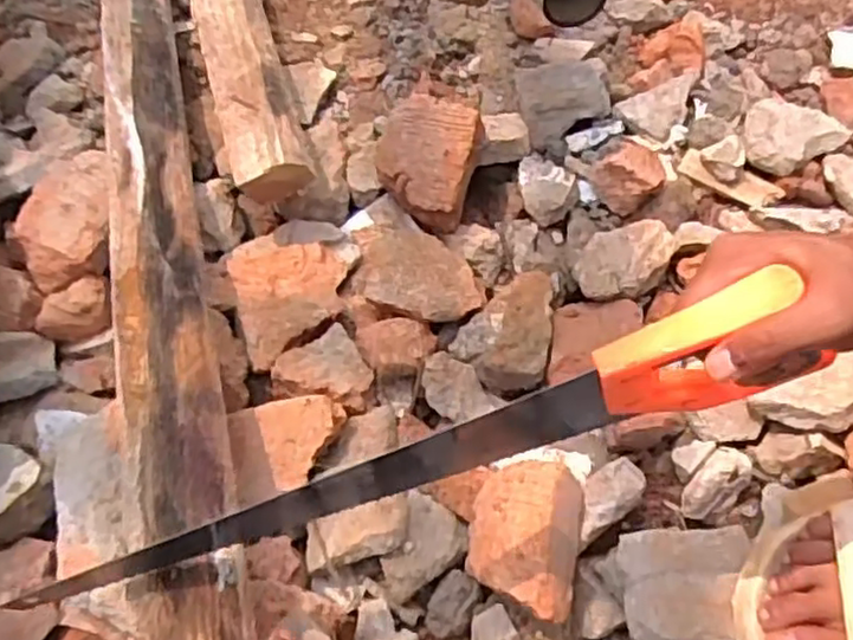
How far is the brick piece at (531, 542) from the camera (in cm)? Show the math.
Endpoints: (539, 459), (539, 621)
Real span ≈ 11.0 cm
Apparent span = 621 − 459 = 162 px
Focal length ≈ 790 px
Distance = focal length × real span / apparent span = 790 × 11.0 / 162 = 53.6 cm
